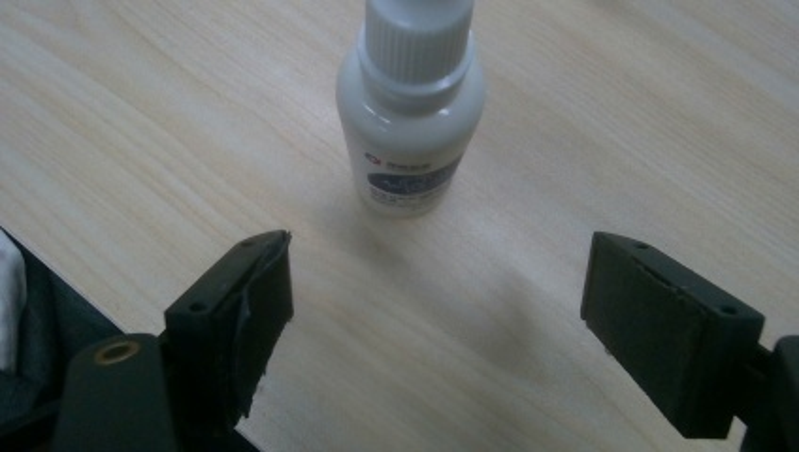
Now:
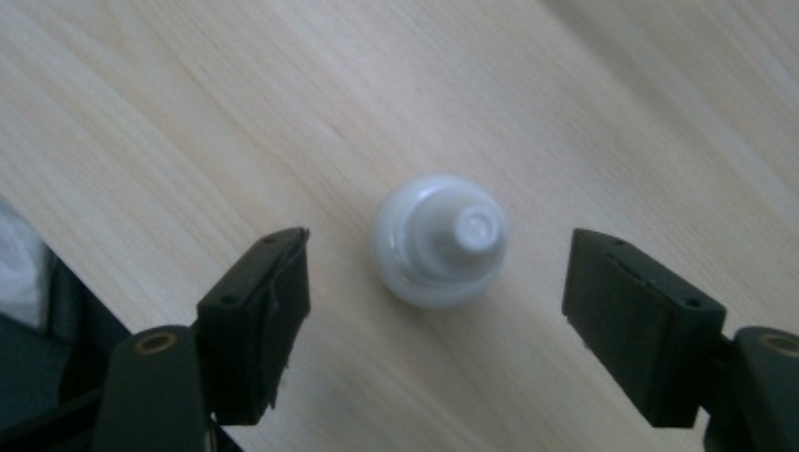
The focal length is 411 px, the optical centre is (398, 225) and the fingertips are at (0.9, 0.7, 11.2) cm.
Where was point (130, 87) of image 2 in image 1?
[89, 62]
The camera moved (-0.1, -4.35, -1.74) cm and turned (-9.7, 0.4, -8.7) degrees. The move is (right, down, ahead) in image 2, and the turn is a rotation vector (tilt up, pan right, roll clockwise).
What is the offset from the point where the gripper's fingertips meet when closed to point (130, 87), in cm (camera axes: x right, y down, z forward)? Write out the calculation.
In image 1: (89, 62)
Lens distortion: small
Corrected for the turn = (89, 62) rotated by (9.7, -0.4, 8.7) degrees = (90, -78)
Parallax in y = -78 - 87 = -165 px
Pixels from centre = -78 - 225 = -303 px
Depth = (focal length × move down - pixels from centre × move ahead) / parallax = (411 × (-4.35) - (-303) × (-1.74)) / (-165) = (-1787.85 - 527.22) / (-165) = -2315.07 / (-165) = 14.0 cm
Right of the camera = (x - centre x) × depth / focal length = (130 - 398) × 14.0 / 411 = -9.1 cm
Down from the camera = (y - centre y) × depth / focal length = (87 - 225) × 14.0 / 411 = -4.7 cm
Offset = (right, down, depth) - fingertips = (-9.1, -4.7, 14.0) - (0.9, 0.7, 11.2) = (-10.0, -5.4, 2.8) cm
Between the fingers? no
